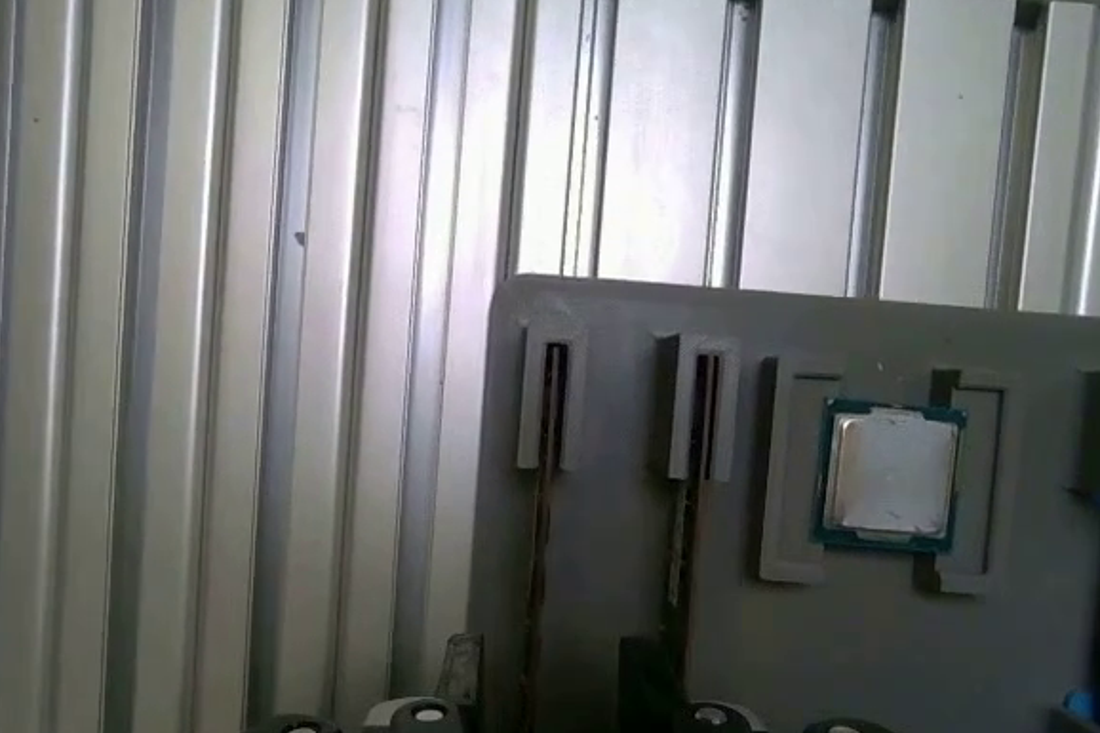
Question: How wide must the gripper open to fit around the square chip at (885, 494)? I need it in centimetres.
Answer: Approximately 3.4 cm.

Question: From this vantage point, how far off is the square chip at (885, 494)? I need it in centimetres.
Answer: Approximately 18.8 cm.

